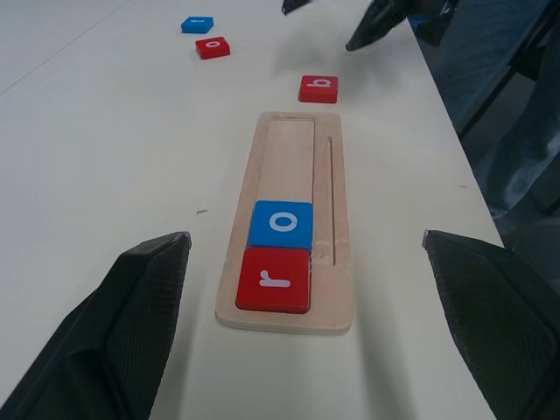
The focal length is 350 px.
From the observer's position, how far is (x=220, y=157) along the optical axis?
0.214m

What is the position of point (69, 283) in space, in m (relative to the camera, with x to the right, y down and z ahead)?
(-0.095, 0.033, 0.154)

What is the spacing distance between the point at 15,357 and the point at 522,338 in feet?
0.549

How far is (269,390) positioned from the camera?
12.5 centimetres

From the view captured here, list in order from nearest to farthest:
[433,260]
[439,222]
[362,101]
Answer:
[433,260]
[439,222]
[362,101]

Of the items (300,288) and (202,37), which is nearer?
(300,288)

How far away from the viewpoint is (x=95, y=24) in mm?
388

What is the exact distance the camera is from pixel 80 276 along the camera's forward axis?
0.515 feet

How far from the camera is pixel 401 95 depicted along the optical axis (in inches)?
10.66

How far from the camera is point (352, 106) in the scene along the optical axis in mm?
260

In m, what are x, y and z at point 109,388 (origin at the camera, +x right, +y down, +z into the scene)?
(-0.030, 0.032, 0.061)

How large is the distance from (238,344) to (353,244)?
0.072 meters

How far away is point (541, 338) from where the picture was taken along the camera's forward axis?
62 millimetres

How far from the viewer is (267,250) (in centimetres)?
14.9

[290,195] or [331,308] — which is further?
[290,195]

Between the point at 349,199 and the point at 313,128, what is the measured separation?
0.210 ft

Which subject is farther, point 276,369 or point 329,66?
point 329,66

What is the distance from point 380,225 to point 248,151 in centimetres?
9.3

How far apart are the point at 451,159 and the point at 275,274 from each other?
14.7 cm

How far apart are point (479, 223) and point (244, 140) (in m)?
0.146

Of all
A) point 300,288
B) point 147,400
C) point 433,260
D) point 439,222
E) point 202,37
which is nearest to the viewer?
point 147,400

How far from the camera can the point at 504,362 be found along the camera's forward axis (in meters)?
0.069

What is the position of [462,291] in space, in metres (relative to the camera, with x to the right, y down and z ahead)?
(0.044, 0.020, 0.083)
